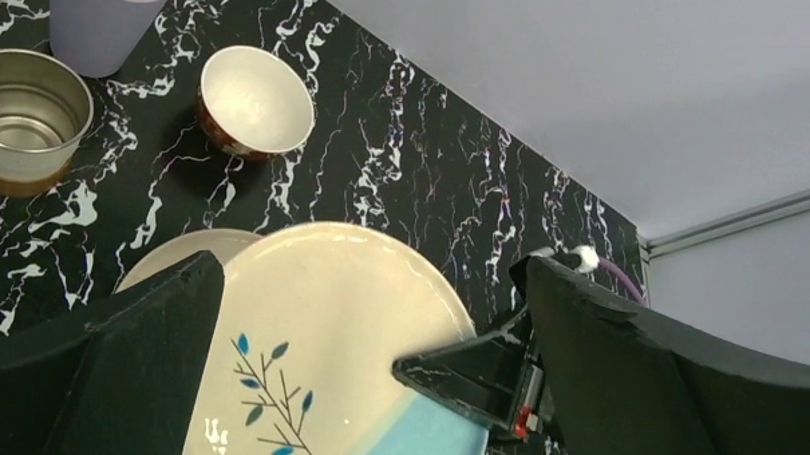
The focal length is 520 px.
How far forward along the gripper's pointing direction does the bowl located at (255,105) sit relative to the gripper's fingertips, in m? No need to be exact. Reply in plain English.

Moving straight along its axis, the tool tip reaches the level of the bowl located at (255,105) after 0.34 m.

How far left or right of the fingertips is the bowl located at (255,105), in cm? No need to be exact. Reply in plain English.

Measured left/right from the fingertips, the bowl located at (255,105) sits 13 cm to the left.

